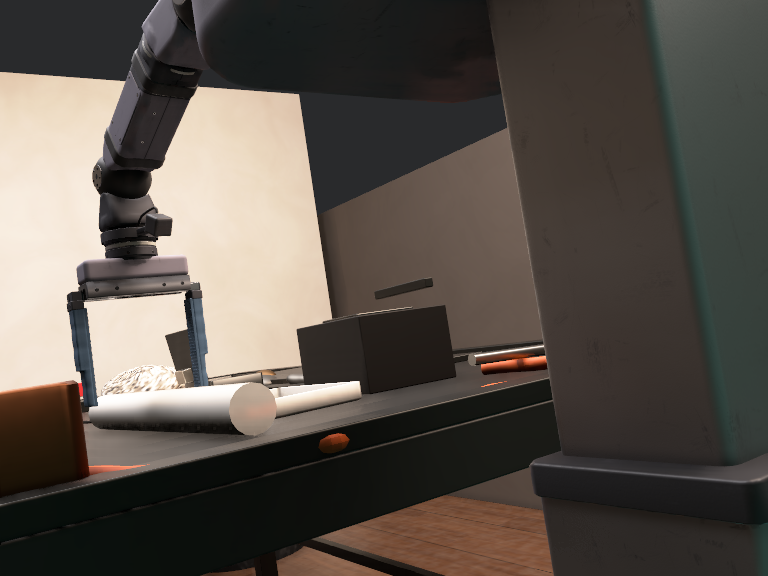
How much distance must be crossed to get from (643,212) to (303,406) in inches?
24.97

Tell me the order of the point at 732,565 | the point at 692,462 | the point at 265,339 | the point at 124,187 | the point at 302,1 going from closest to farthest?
1. the point at 732,565
2. the point at 692,462
3. the point at 302,1
4. the point at 124,187
5. the point at 265,339

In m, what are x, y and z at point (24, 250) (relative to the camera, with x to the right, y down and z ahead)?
(-1.643, -0.171, 3.277)

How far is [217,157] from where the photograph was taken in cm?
387.3

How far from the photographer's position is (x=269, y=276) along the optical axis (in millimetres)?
3947

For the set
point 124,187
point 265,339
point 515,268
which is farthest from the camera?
point 265,339

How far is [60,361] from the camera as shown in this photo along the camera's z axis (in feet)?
10.815

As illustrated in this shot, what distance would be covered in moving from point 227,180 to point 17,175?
3.362 ft

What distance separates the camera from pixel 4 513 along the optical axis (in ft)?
1.261

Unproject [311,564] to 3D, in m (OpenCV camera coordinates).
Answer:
(-0.278, 1.062, 2.753)

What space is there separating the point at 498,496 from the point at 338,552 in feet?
4.462

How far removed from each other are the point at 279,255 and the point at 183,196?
608mm

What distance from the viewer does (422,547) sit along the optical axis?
9.032ft

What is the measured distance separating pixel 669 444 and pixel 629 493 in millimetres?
26

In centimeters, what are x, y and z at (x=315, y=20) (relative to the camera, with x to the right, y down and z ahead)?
(-3.9, -15.2, 40.7)

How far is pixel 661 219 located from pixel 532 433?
35.8cm

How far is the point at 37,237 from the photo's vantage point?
331.5 cm

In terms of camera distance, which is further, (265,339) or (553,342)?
(265,339)

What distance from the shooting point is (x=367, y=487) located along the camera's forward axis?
511 mm

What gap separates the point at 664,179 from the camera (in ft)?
0.921

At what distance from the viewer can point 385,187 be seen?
3727mm

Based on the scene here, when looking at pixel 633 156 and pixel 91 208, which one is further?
pixel 91 208

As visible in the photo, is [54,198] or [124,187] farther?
[54,198]
